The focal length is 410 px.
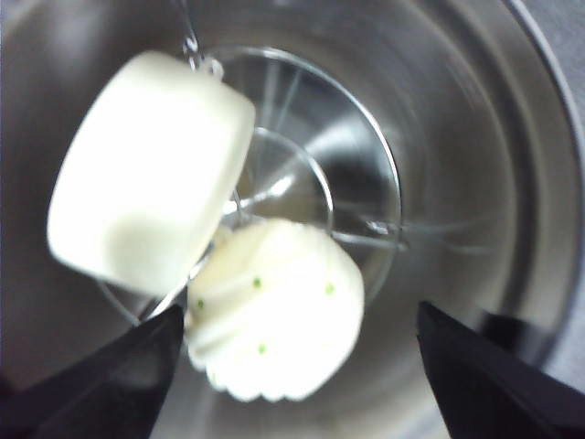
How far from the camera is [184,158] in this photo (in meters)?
0.096

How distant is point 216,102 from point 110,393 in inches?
2.71

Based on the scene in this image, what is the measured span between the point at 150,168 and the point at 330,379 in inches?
4.36

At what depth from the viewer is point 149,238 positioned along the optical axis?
9.9 centimetres

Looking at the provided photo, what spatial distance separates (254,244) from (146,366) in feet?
0.134

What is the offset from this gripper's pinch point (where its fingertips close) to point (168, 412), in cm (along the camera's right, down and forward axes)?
(-4.8, 4.1, 2.6)

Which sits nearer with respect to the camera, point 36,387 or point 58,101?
point 36,387

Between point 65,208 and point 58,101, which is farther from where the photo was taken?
point 58,101

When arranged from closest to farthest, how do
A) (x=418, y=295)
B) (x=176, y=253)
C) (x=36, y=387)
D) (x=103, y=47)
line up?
(x=36, y=387)
(x=176, y=253)
(x=103, y=47)
(x=418, y=295)

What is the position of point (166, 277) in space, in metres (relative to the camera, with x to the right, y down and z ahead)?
(-0.033, 0.015, 0.102)

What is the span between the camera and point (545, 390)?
7.6cm

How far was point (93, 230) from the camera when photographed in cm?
9.6

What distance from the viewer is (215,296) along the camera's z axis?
113 mm

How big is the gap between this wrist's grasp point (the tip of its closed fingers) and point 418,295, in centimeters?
8.8

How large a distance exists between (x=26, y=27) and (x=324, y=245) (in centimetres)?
9.8

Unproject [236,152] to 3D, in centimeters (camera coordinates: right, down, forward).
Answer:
(-1.6, -1.7, 10.4)

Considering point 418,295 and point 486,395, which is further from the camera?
point 418,295

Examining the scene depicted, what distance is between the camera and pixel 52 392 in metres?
0.077

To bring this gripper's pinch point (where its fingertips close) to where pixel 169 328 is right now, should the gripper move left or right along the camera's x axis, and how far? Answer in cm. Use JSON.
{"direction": "left", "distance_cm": 3.6}

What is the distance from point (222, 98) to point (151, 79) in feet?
0.056

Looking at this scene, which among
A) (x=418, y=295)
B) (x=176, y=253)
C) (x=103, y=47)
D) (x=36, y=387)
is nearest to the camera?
(x=36, y=387)

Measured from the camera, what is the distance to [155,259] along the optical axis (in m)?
0.101

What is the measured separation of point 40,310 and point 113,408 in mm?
54

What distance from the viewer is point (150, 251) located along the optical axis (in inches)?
3.93

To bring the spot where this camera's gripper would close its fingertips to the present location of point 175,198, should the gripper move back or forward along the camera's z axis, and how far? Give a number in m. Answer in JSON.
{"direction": "back", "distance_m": 0.026}

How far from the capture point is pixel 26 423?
0.067 meters

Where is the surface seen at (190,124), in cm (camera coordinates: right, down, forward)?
(-2.6, -2.2, 9.7)
